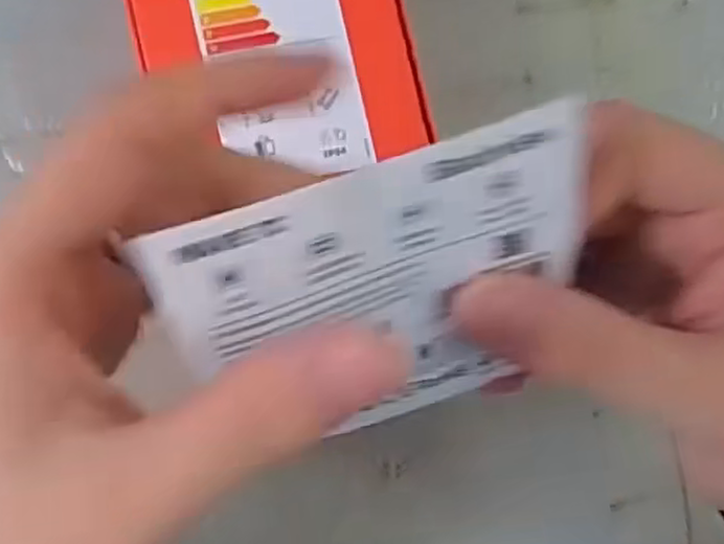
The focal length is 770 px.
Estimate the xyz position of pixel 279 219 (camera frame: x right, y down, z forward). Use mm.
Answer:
(-14, -9, 134)

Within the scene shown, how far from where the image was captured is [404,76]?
0.861ft

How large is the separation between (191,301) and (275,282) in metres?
0.015

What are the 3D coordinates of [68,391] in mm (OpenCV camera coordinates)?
(-55, 23, 145)

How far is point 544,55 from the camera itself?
331mm

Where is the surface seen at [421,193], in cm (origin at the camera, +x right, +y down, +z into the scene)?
(1.1, -1.4, 14.1)

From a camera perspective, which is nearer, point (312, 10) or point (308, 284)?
point (308, 284)

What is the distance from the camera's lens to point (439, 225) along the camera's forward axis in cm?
14.8

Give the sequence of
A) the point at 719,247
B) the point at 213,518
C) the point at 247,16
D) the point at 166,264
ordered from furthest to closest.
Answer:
the point at 213,518
the point at 247,16
the point at 719,247
the point at 166,264

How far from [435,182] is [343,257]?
2.2cm

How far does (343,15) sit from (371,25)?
1.0 cm

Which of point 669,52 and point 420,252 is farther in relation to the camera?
point 669,52

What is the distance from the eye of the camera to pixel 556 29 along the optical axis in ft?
1.096

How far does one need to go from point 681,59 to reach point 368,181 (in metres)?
0.261

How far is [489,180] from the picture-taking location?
145 mm

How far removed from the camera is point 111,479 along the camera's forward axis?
136 mm

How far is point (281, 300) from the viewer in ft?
0.475

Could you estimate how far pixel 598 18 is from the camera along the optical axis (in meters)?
0.337

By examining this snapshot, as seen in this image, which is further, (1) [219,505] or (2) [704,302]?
(1) [219,505]

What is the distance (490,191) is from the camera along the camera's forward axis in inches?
5.77

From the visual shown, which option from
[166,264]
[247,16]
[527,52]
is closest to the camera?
[166,264]
